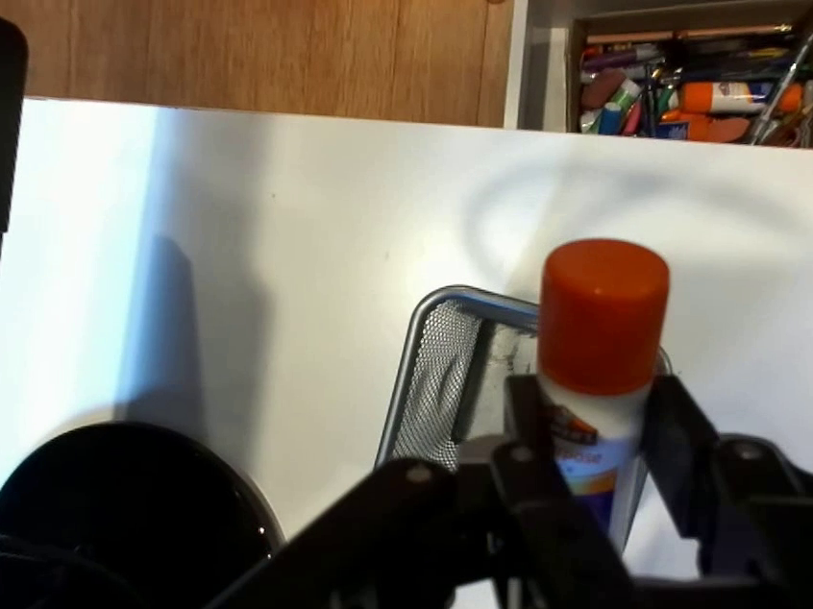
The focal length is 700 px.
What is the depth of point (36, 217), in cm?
42.2
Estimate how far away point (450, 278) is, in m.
0.38
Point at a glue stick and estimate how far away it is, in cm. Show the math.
Pixel: (606, 275)
Edges: (539, 382), (646, 398)
Size in pixels = √((646 − 539)² + (398 − 382)²) = 108 px
True size ≈ 2.3 cm
Depth = focal length × true size ÷ size in pixels = 700 × 2.3 ÷ 108 = 14.9 cm
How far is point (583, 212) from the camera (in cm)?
36.5
